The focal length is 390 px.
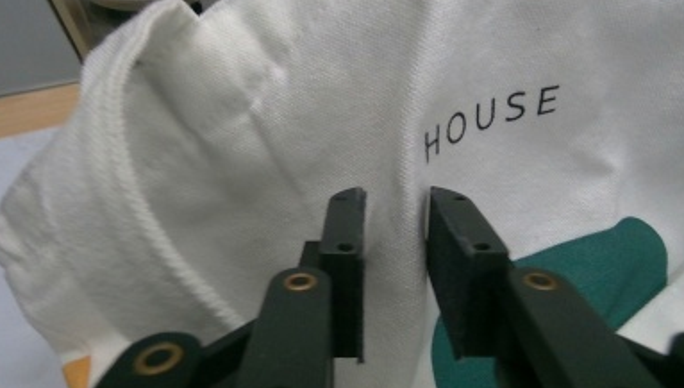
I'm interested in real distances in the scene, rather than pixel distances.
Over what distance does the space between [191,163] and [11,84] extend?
1477 millimetres

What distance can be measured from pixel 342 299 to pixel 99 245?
0.200 ft

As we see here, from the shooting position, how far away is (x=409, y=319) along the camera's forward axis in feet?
0.315

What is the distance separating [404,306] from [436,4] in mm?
72

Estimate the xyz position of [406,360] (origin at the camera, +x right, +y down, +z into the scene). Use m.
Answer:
(0.017, 0.043, 0.099)

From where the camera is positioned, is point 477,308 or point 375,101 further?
point 375,101

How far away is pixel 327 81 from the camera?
10.0cm

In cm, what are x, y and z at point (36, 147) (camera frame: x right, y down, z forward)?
(-25.4, -3.9, 33.0)

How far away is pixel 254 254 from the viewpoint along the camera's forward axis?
0.133m

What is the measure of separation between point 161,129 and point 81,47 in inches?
56.26

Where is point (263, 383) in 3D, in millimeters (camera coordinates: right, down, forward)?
(-9, 23, 47)

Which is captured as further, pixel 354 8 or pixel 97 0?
pixel 97 0

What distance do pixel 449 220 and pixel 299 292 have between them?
1.45 inches

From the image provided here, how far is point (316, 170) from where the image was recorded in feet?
0.368

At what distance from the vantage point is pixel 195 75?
0.101 m

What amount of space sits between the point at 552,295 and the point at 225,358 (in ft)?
0.174

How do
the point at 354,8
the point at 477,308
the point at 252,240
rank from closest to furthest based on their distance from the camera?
1. the point at 477,308
2. the point at 354,8
3. the point at 252,240

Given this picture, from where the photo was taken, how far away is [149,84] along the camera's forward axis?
0.103 metres

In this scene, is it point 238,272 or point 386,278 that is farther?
point 238,272

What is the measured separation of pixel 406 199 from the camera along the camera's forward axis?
92 mm

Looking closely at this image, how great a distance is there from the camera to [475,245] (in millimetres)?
72

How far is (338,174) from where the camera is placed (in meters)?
0.111

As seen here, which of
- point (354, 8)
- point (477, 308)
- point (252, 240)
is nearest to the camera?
point (477, 308)
